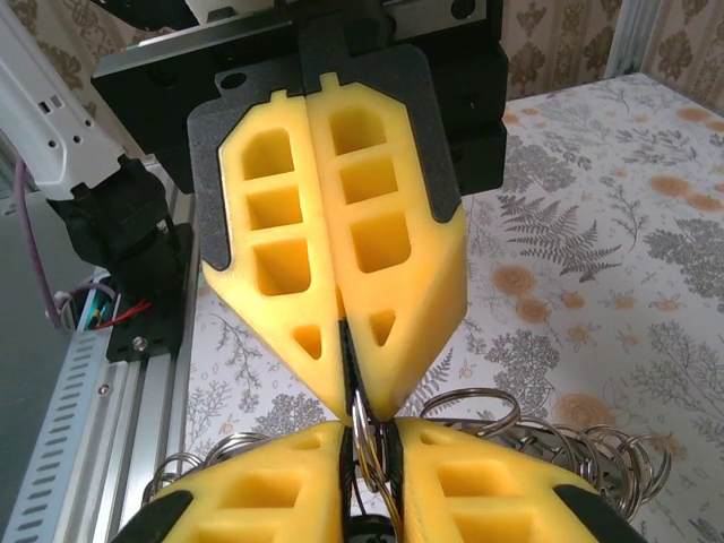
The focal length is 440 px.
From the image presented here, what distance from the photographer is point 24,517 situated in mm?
332

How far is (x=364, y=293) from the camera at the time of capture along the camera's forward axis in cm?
7.9

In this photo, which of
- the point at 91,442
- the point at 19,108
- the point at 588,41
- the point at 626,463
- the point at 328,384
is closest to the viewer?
the point at 328,384

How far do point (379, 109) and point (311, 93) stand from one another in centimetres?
1.5

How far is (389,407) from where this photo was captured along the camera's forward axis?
7.8 cm

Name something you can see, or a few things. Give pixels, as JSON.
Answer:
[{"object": "thin silver keyring", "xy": [363, 436]}]

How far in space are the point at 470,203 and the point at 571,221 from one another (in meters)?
0.114

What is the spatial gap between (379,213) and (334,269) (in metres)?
0.013

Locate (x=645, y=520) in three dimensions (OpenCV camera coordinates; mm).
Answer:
(178, 159, 278)

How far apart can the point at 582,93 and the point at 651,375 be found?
19.98 inches

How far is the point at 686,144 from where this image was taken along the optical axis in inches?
21.77

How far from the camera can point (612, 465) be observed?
28.4cm

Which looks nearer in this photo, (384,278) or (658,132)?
(384,278)

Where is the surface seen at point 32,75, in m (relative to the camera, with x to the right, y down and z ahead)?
(-0.248, -0.146, 0.325)

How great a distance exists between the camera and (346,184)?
8.6cm

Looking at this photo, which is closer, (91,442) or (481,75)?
(481,75)

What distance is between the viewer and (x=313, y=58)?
94mm

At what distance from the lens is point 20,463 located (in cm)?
36.5
